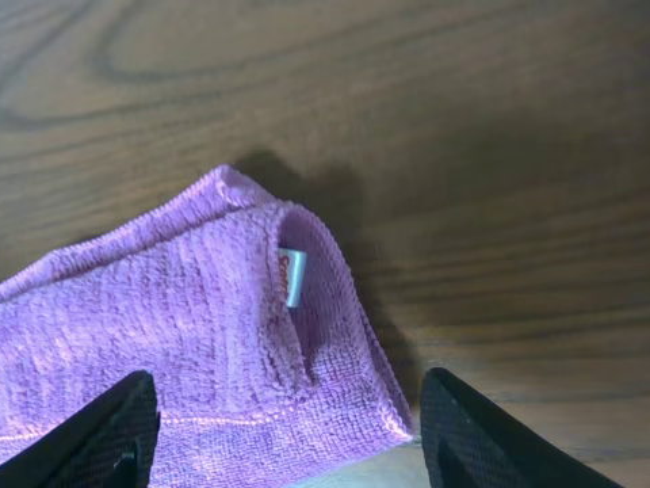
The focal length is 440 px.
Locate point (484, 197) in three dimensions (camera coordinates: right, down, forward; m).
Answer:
(0.053, -0.016, 0.153)

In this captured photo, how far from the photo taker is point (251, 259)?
140mm

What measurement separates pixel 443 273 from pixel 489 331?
23 millimetres

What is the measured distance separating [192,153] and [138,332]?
81 mm

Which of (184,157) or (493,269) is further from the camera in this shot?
(184,157)

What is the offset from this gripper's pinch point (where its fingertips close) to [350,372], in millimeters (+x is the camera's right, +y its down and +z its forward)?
(17, 5, 43)

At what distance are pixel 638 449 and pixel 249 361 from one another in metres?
0.113

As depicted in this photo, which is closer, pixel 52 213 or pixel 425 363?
pixel 425 363

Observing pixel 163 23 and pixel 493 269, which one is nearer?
pixel 493 269

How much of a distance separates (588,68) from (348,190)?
87mm

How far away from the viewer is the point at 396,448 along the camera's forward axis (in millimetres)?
149

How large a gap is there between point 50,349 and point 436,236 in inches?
6.34

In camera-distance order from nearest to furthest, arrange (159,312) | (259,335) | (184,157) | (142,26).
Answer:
(259,335), (159,312), (184,157), (142,26)

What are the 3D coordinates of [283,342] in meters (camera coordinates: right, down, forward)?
(-0.013, 0.030, 0.133)

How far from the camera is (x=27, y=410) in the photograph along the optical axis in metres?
0.176

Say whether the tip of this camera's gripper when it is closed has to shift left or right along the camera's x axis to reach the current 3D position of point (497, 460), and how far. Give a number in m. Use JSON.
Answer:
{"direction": "right", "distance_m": 0.034}

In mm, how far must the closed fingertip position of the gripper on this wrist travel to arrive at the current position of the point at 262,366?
40

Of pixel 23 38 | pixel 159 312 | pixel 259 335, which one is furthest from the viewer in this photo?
pixel 23 38

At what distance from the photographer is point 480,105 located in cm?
15.9

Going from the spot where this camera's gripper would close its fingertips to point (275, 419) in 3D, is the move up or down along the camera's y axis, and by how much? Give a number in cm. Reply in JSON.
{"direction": "down", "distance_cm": 2.2}

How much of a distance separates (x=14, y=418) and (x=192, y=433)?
0.090 meters

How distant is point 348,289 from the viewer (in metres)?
0.148

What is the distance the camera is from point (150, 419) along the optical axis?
0.295 feet

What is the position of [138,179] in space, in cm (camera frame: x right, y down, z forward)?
(-8.8, -3.0, 20.0)

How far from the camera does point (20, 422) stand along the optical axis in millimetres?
176

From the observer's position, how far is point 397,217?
0.161 m

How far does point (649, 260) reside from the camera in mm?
137
